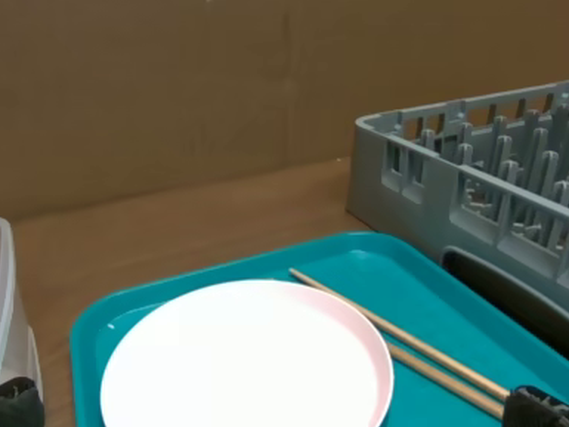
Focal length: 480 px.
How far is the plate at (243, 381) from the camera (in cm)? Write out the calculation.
Actual size ~ 18.0 cm
Opposite edges: (101, 388), (392, 388)
Apparent size = 392 - 101 = 291 px
Depth = focal length * actual size / apparent size = 480 * 18.0 / 291 = 29.7 cm
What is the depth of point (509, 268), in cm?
36.9
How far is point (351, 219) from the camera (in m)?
0.54
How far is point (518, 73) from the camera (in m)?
0.78
